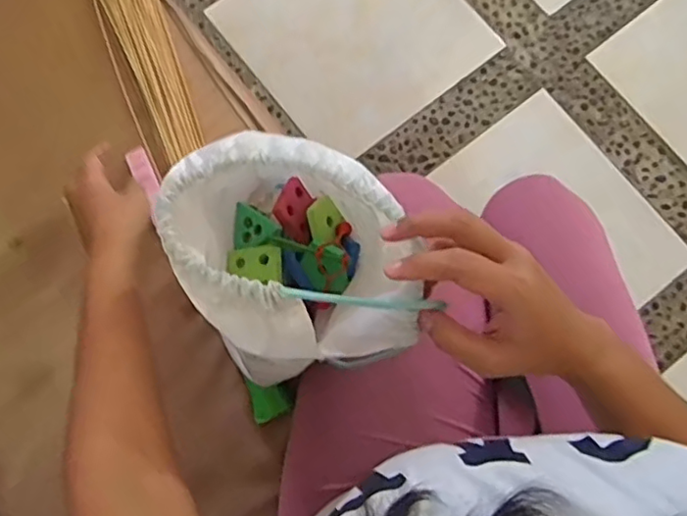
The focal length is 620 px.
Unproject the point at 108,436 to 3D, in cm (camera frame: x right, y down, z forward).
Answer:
(-15.8, 12.0, 41.1)

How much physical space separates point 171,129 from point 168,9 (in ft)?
0.530

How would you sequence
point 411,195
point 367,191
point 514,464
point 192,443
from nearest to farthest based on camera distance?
point 514,464 < point 367,191 < point 192,443 < point 411,195

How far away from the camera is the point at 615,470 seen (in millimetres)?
331

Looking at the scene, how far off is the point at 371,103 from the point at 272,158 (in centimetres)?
75.9

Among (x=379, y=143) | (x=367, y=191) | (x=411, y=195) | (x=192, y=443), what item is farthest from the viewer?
(x=379, y=143)

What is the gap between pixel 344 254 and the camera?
21.58 inches

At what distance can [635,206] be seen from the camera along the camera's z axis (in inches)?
44.76

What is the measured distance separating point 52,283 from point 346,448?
0.379 m

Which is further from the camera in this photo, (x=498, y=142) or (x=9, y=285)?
(x=498, y=142)

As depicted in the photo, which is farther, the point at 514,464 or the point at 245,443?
the point at 245,443

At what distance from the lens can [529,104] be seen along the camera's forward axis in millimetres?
1136

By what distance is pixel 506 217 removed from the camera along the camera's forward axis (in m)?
0.672

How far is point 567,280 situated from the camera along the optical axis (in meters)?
0.655

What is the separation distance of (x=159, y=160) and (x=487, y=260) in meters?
0.447

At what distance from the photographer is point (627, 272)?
1156 mm

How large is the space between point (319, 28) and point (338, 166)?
31.54 inches

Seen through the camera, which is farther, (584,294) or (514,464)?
(584,294)

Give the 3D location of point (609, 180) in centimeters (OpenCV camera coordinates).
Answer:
(47.4, -13.9, 114.1)

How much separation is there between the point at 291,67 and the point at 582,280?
2.361ft

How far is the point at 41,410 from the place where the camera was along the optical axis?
2.132 feet

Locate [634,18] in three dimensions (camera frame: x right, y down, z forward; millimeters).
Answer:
(540, -446, 1190)

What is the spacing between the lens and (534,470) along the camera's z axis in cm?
32.2
